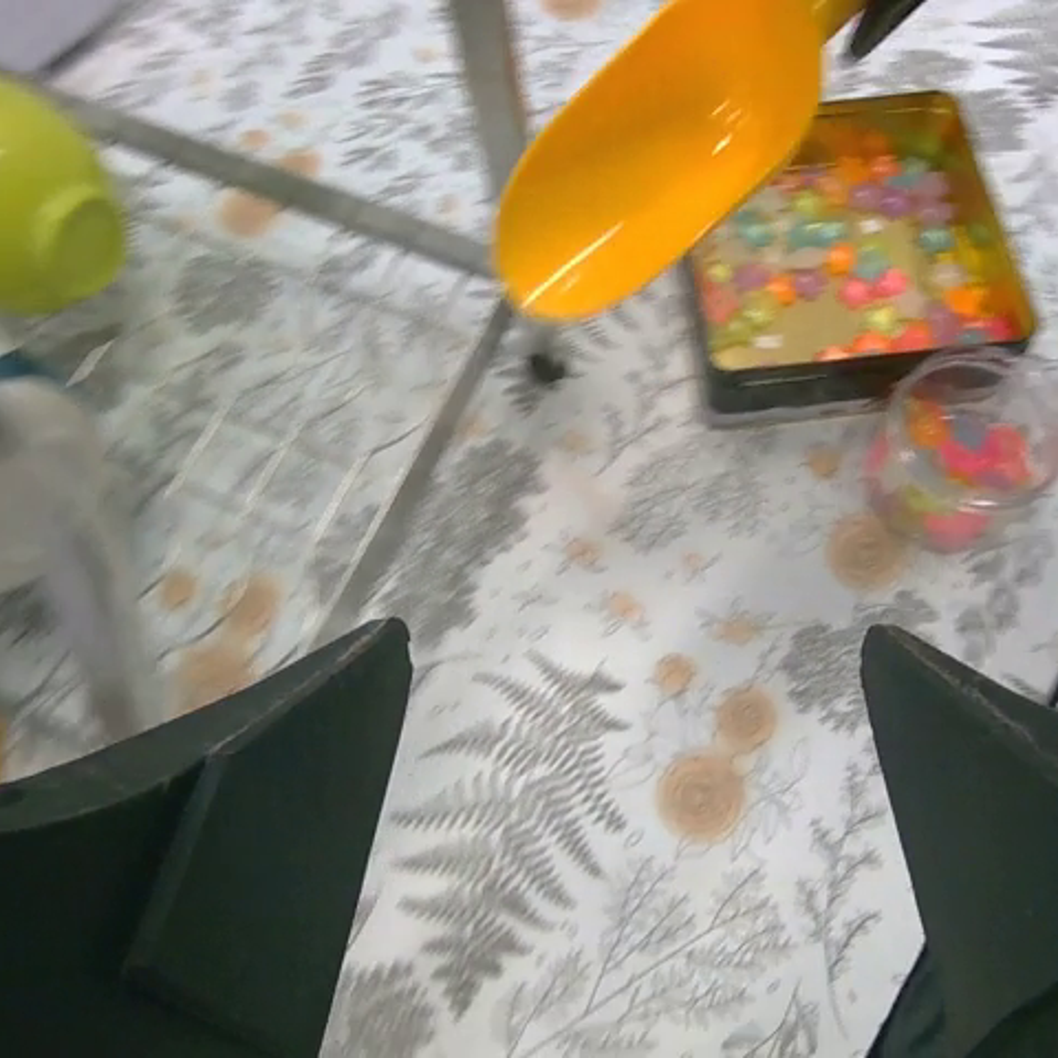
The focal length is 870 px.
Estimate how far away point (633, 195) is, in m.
0.274
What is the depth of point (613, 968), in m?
0.367
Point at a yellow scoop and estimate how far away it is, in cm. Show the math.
Pixel: (710, 98)
Edge pixels: (604, 67), (738, 201)
Size in the image = √((738 − 604)² + (201 − 67)²) = 190 px
True size ≈ 5.8 cm
Distance from the camera = focal length × true size ÷ size in the image = 870 × 5.8 ÷ 190 = 26.6 cm
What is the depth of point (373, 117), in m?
0.545
